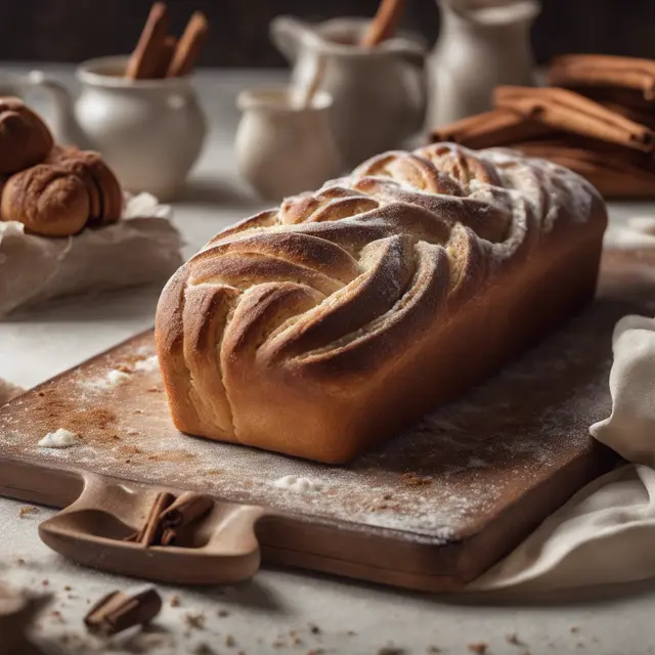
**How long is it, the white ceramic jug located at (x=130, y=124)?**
approximately 0.4 feet

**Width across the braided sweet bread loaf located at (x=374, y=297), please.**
approximately 0.4 feet

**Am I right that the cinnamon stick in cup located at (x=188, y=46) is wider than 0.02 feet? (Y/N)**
Y

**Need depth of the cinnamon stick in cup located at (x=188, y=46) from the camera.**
approximately 4.4 feet

